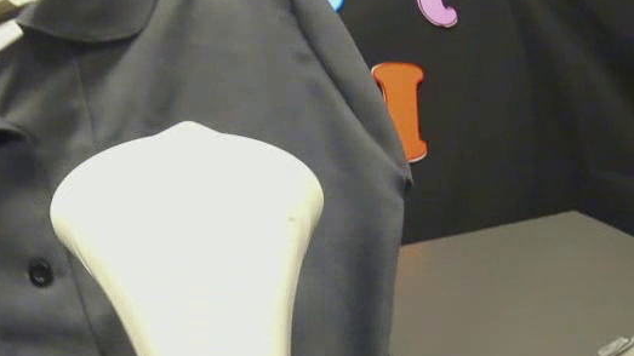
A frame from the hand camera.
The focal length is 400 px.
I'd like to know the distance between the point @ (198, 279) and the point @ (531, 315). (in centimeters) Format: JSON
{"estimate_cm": 41.2}

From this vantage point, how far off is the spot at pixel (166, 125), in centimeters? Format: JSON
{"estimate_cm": 22.8}

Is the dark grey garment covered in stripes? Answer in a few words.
No, it's plain.

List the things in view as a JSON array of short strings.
["dark grey shirt with a button", "smooth white object with a wide rounded top", "orange letter I", "part of a purple shape", "part of a blue shape", "black backdrop", "grey surface"]

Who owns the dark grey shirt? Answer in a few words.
Can't tell from the photo.

